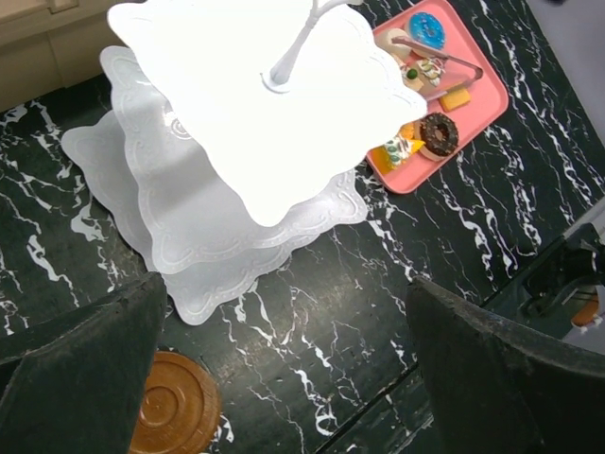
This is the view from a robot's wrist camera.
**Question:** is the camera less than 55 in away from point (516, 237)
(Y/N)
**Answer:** Y

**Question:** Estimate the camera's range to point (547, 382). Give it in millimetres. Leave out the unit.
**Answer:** 68

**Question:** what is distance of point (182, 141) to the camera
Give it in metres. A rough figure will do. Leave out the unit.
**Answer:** 0.34

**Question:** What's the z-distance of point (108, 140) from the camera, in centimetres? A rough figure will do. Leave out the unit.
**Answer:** 43

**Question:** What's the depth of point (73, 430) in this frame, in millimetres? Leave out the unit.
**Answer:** 84

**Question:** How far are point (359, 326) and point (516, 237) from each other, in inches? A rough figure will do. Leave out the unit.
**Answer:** 13

